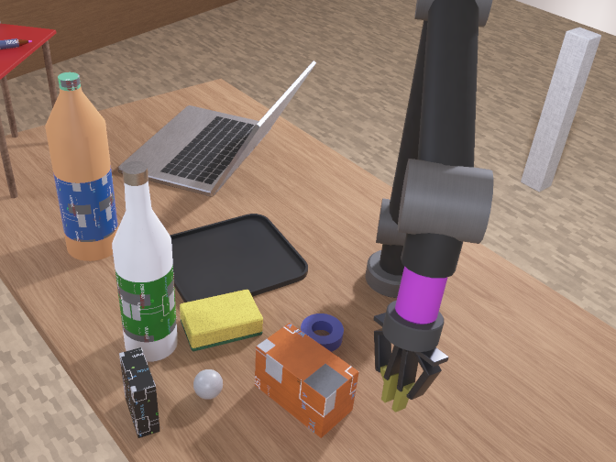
Does the camera see the tray seen at 234,258 from a shorter distance than the box seen at 139,392? (yes/no) Answer: No.
Could you estimate how far the surface at 311,357 is from the camera? (in mm) Say it as you would aloud. Answer: Eight hundred ninety-three millimetres.
Estimate depth: the surface at 227,309. (in mm) Say it as you would aloud. Answer: One thousand nineteen millimetres.
what is distance of the bottle seen at 82,172 to the camera
(in mm) Say it as you would aloud. Answer: One thousand thirty-seven millimetres.
Which of these is closer to the viewer: the surface at 219,174 or the surface at 472,445? Answer: The surface at 472,445.
From where the camera is, is the surface at 409,334 the more distant one compared to the surface at 356,357? (yes/no) Answer: No.
How far does the camera sit from the surface at 172,305? (in mm) Say it as you would aloud. Answer: Nine hundred forty-five millimetres.
